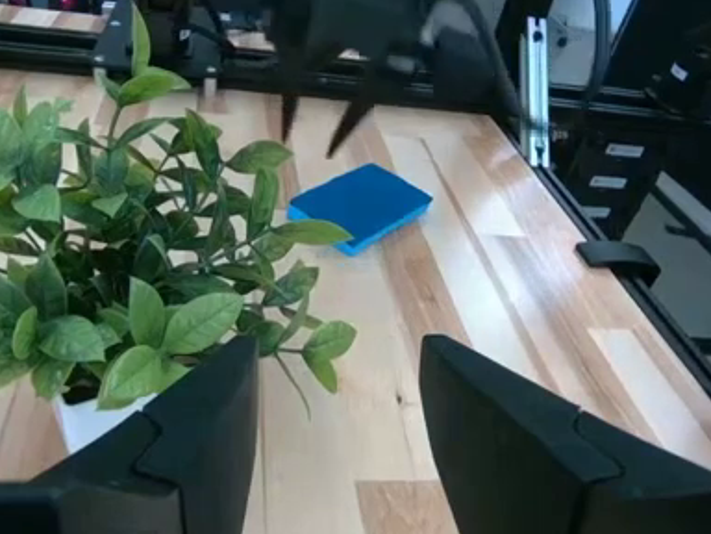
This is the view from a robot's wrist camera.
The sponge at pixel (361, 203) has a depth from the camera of 46 cm.
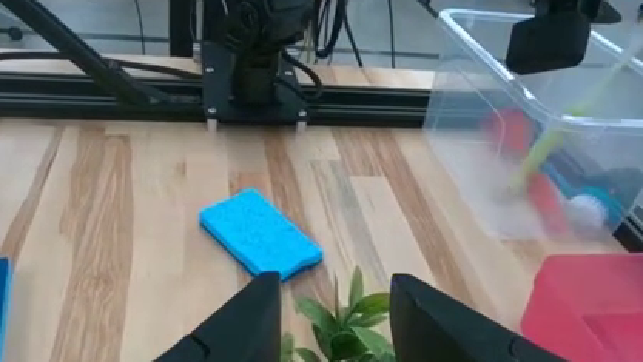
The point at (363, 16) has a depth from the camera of 354 cm.
